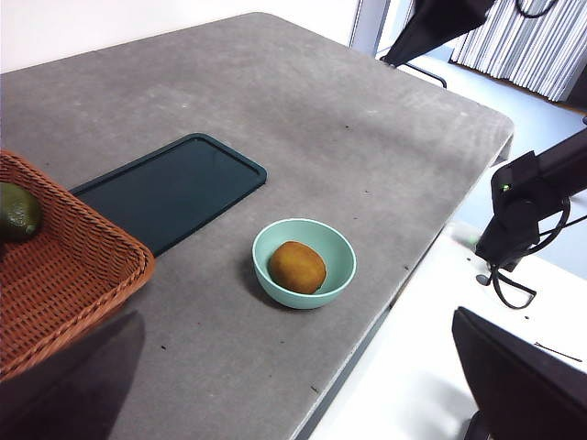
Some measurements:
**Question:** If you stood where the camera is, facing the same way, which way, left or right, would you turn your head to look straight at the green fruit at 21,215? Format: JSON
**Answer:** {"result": "left"}

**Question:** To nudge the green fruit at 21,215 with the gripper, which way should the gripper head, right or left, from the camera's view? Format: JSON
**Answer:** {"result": "left"}

